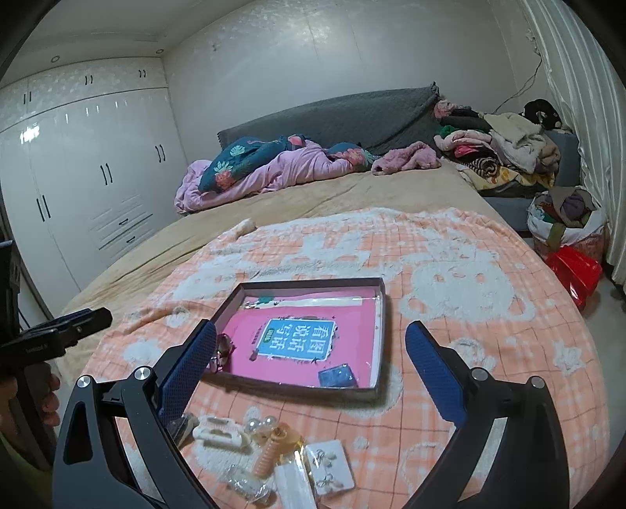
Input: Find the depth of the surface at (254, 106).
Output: 208 centimetres
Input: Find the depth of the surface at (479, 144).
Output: 111 centimetres
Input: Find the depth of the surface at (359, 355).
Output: 33 centimetres
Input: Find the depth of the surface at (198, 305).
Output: 50 centimetres
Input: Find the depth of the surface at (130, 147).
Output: 186 centimetres
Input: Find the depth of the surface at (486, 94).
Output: 129 centimetres
